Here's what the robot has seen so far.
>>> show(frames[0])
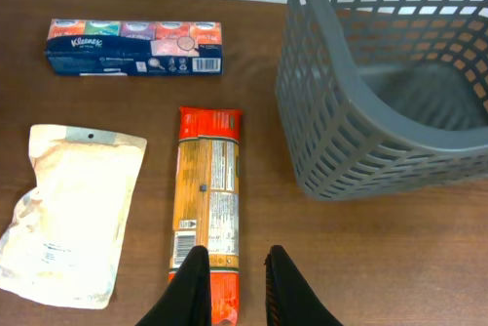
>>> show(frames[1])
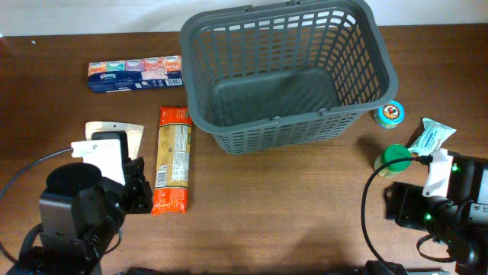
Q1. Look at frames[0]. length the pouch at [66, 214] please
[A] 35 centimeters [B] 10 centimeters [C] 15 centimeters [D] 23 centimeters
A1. [D] 23 centimeters

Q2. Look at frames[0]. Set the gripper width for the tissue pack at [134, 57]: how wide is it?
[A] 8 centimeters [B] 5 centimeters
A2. [A] 8 centimeters

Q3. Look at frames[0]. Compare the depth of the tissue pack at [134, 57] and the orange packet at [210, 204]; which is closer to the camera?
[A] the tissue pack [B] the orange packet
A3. [B] the orange packet

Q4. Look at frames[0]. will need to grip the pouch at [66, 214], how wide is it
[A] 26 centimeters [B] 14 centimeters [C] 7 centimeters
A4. [B] 14 centimeters

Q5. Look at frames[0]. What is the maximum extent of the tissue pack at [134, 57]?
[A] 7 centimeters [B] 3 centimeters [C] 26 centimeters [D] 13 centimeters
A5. [C] 26 centimeters

